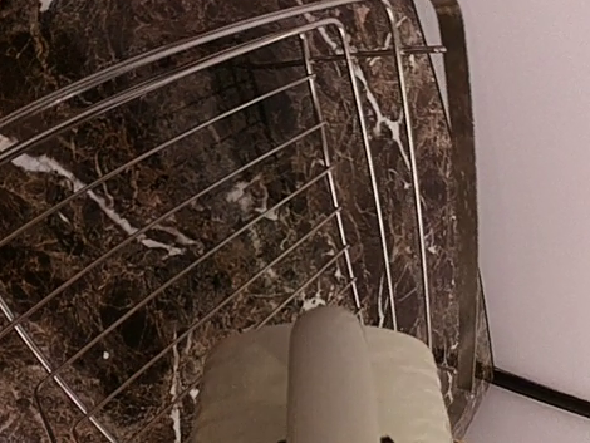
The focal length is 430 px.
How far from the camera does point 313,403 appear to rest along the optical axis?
0.241ft

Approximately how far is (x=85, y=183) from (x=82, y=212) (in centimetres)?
1.3

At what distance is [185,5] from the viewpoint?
0.649 ft

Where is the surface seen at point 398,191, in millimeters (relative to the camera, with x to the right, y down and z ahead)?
(93, -27, 378)

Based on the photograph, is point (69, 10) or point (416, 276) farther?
point (416, 276)

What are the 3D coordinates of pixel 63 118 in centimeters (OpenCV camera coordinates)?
(-10.3, -4.5, 16.9)

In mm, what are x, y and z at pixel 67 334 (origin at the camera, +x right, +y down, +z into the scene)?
(-113, 55, 188)

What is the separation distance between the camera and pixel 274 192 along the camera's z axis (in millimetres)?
270

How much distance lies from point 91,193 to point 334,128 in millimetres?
174

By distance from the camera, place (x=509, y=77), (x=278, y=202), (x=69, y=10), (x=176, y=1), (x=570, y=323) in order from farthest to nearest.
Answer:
1. (x=570, y=323)
2. (x=509, y=77)
3. (x=278, y=202)
4. (x=176, y=1)
5. (x=69, y=10)

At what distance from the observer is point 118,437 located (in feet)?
0.709

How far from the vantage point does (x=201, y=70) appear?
0.704ft

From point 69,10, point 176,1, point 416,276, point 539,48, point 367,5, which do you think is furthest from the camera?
point 416,276

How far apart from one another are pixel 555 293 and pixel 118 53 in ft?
2.113

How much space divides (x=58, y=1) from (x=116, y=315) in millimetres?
154

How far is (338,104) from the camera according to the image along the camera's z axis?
0.970ft

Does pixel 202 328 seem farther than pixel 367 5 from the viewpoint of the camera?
No

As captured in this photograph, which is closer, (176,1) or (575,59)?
(176,1)

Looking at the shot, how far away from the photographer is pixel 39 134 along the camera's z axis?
158 millimetres

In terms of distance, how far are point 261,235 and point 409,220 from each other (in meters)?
0.188

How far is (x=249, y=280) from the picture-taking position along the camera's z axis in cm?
26.8

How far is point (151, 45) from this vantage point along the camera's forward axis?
0.191 m

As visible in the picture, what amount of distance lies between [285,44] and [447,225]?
31.0 centimetres
